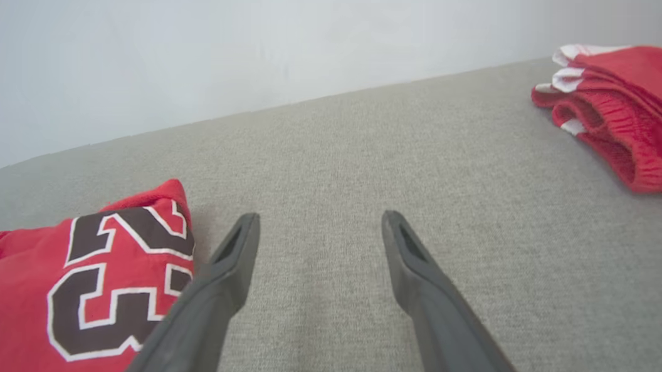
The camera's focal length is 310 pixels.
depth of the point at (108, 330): 13.7cm.
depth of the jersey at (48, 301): 14.6cm.
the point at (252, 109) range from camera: 62.9cm.
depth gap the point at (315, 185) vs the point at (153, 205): 5.8cm.
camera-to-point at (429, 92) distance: 35.4cm.
